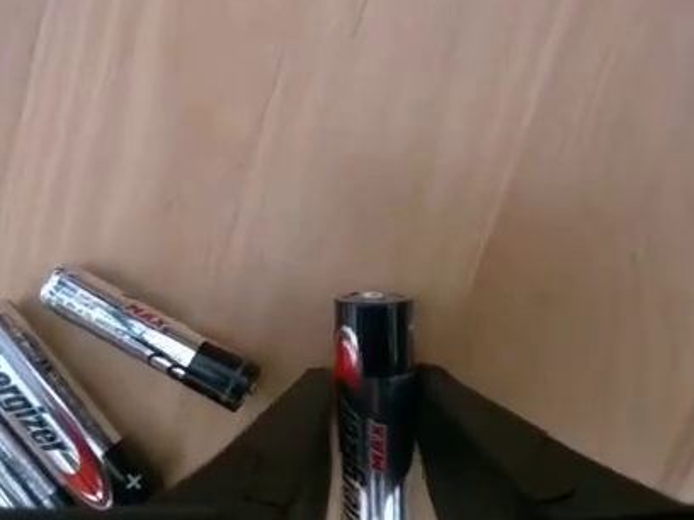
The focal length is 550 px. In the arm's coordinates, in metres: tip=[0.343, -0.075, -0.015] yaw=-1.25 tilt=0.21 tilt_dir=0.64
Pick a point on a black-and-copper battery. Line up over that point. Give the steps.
Black-and-copper battery: pixel (373, 313)
Where the gripper would land: (381, 397)
Gap right in the picture ≈ -0.002 m
Gap up in the picture ≈ 0.020 m
Picture right, in the arm's axes = (cos(yaw), sin(yaw)) = (cos(-1.25), sin(-1.25)) = (0.315, -0.949)
Picture up, in the arm's axes = (-sin(yaw), cos(yaw)) = (0.949, 0.315)
Move = gap right × picture right + gap up × picture up = -0.002 × (0.315, -0.949) + 0.020 × (0.949, 0.315) = (0.018, 0.008) m
Target = tip + move = (0.343, -0.075) + (0.018, 0.008) = (0.361, -0.067) m
Distance to move = √(0.018² + 0.008²) = 0.01970 m
Lined up before moving (within 0.02 m)? 0.01970 < 0.02, so yes
